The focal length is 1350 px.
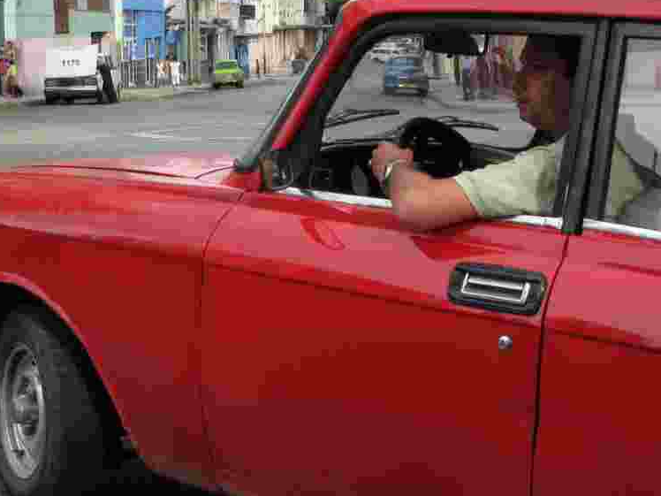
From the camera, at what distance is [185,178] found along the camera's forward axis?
3955mm

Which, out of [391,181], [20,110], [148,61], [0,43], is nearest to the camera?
[391,181]

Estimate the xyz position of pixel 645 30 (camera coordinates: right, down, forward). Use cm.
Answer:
(66, -46, 283)

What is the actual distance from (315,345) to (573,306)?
2.35 ft

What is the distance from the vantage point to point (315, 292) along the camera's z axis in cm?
322

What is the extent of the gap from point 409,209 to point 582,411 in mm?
653

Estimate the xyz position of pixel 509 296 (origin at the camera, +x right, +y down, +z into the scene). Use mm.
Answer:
(378, 103, 2850)

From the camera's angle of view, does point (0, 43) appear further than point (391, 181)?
Yes

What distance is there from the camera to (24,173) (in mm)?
4357

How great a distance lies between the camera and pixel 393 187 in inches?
126

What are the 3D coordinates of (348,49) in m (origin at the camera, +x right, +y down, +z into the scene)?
(0.05, -0.50, 3.35)

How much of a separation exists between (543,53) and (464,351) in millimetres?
724

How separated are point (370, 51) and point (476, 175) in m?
0.48

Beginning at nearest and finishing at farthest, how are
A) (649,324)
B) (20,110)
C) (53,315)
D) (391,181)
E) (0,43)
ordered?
(649,324) → (391,181) → (53,315) → (20,110) → (0,43)

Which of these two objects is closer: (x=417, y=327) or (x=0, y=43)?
(x=417, y=327)

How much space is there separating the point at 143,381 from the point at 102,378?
0.22 meters

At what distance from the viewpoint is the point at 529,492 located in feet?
9.32

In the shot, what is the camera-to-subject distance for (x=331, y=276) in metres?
3.19

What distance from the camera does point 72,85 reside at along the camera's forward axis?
4233 centimetres

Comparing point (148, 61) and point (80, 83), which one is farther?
point (148, 61)

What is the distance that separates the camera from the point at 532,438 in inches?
111

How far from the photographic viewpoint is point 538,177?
3053 millimetres

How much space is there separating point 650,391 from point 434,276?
59cm
